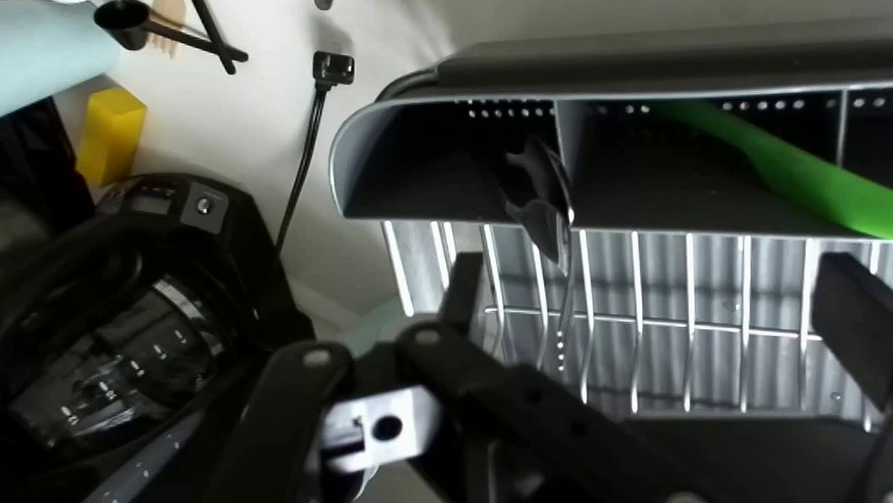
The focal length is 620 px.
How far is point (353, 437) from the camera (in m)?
0.112
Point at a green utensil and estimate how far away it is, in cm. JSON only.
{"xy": [847, 199], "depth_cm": 20.1}
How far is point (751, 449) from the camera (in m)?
0.089
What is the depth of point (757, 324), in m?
0.365
